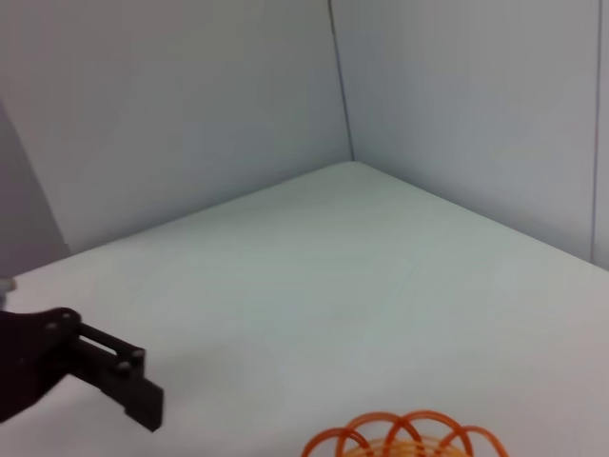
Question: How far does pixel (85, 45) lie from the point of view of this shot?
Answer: Around 63.8 cm

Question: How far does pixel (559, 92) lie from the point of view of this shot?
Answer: Around 46.5 cm

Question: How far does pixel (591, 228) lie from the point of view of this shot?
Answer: Around 48.9 cm

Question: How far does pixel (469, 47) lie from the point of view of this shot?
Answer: Around 53.7 cm

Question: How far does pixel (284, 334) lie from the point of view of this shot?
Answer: Around 46.7 cm

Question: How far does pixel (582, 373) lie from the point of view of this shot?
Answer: Around 36.9 cm

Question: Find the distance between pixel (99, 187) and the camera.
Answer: Around 70.0 cm

